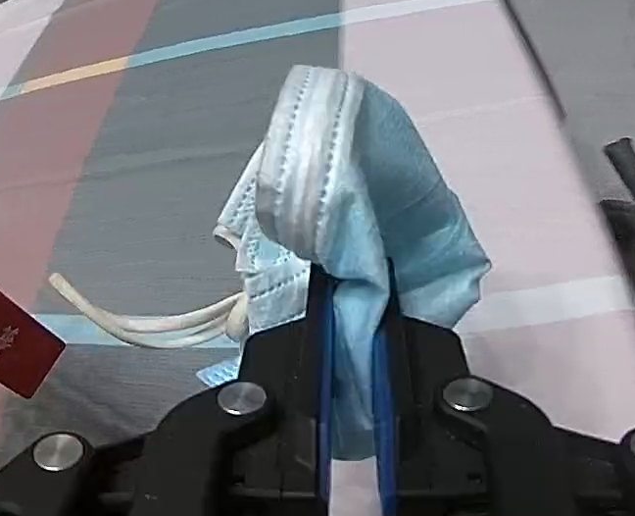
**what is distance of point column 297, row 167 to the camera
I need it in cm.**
9.9

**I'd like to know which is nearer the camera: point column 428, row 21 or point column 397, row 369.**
point column 397, row 369

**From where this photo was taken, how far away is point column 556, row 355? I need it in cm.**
20.1

